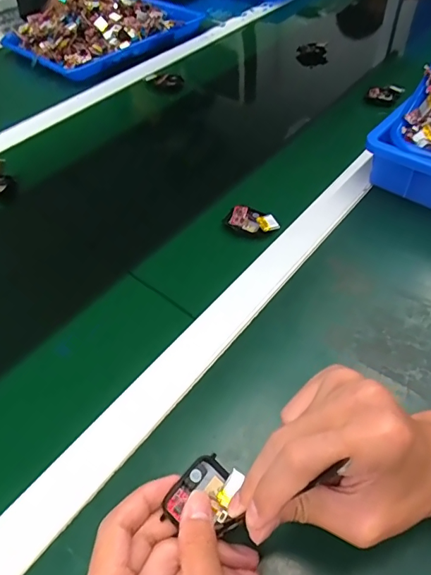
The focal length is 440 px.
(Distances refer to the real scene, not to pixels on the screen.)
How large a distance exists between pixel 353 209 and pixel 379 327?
0.16m

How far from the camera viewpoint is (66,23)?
770 millimetres

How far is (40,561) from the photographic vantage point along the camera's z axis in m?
0.29

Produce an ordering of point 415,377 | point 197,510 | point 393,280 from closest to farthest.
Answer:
point 197,510 < point 415,377 < point 393,280

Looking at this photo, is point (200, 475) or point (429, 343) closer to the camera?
point (200, 475)

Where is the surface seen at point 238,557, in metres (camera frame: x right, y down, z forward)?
(0.014, 0.160, 0.268)

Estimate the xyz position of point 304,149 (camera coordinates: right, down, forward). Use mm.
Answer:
(168, -260, 806)

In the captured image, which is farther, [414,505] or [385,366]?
[385,366]

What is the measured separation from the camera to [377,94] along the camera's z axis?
65.2 cm

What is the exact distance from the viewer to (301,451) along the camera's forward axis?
0.697ft

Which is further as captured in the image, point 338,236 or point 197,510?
point 338,236

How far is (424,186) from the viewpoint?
0.46m

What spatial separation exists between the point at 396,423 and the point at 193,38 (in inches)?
31.98

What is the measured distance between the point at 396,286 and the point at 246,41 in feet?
7.08

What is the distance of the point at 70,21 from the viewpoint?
2.523 feet

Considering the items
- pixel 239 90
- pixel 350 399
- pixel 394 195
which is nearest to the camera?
pixel 350 399

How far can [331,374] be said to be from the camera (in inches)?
10.29

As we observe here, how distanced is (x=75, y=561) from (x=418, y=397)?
0.28 m

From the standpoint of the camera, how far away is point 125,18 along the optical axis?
776mm

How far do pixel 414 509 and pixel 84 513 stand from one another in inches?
8.40

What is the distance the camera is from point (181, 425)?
1.135 ft

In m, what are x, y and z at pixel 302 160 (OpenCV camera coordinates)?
(0.172, -0.249, 0.837)

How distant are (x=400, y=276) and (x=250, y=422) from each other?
22.1 cm
